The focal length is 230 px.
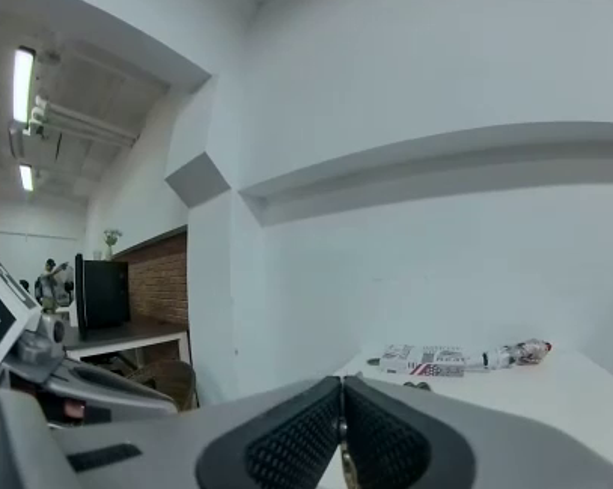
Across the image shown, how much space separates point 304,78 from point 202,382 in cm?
158.5

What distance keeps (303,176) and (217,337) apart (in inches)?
32.52

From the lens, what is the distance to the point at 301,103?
921mm

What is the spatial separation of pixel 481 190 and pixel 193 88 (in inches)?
61.37

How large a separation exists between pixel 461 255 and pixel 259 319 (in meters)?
0.91

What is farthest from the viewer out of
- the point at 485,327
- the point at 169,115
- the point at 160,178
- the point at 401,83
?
the point at 169,115

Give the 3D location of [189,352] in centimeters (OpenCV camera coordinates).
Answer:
(-86.3, 75.2, 146.3)

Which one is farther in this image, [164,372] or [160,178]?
[160,178]

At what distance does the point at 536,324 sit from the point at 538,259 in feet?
0.71

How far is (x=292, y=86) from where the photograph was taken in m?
0.97

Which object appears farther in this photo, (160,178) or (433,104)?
(160,178)

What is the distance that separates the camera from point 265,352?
41.08 inches

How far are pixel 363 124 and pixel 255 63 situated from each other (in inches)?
36.61

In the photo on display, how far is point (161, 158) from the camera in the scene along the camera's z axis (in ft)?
5.93

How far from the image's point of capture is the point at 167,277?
5.785 feet

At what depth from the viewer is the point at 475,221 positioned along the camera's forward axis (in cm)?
64.3

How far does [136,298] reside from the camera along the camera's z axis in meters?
2.19

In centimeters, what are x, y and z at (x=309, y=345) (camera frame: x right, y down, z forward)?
(0.6, 44.1, 94.0)

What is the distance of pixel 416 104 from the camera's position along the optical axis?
0.65 m

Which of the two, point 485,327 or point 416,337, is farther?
point 416,337

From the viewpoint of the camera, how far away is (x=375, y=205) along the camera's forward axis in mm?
852

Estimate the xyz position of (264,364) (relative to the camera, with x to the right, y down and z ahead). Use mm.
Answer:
(-218, 580, 1020)

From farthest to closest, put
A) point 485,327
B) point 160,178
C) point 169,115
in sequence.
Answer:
point 169,115 → point 160,178 → point 485,327
